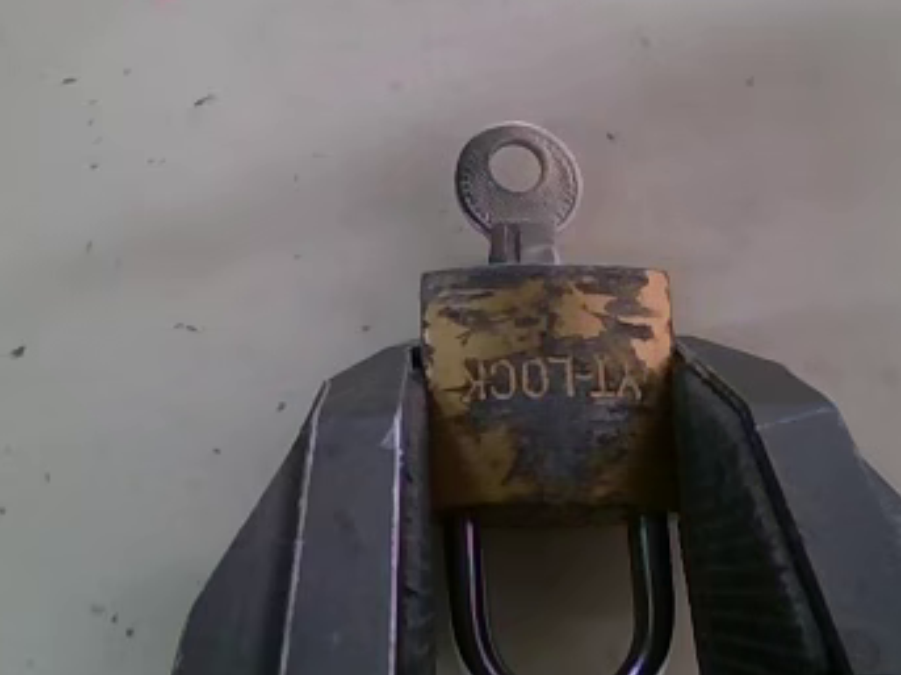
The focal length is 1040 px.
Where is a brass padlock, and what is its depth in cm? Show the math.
Pixel: (545, 382)
Edge pixels: (547, 266), (547, 508)
Apparent size = 508 - 266 = 242 px
Physical size ≈ 2.2 cm
Distance from the camera = focal length · physical size / apparent size = 1040 · 2.2 / 242 = 9.5 cm
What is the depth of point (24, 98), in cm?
11.9
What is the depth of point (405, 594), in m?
0.066
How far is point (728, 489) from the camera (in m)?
0.076
